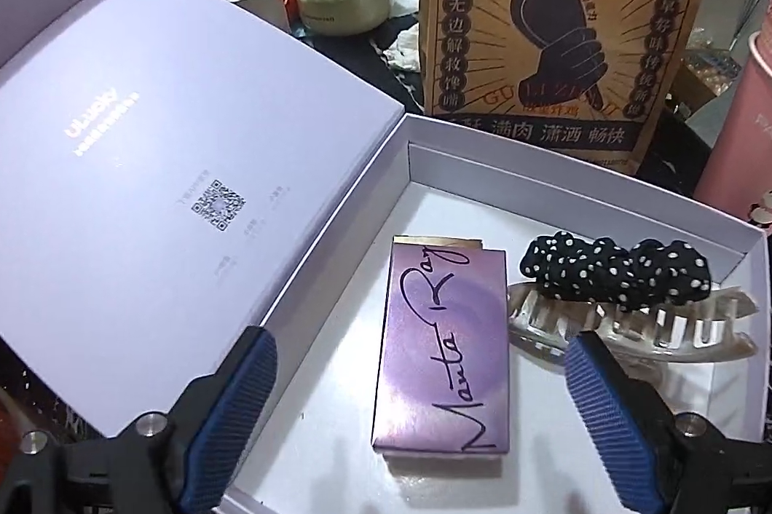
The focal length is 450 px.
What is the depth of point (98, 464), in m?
0.057
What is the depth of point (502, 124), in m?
0.262
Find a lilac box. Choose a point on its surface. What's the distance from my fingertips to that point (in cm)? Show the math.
Where the fingertips would meet: at (416, 329), depth: about 13.1 cm
Lilac box: at (440, 402), depth: about 15.3 cm
Forward = object depth - fingertip depth = 15.3 - 13.1 = 2.2 cm
Right of the fingertips: about 0.9 cm
Down from the fingertips: about 3.4 cm
Straight-line distance = sqrt(forward^2 + right^2 + down^2) = sqrt(2.2^2 + 0.9^2 + 3.4^2) = 4.1 cm
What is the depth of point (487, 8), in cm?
20.7
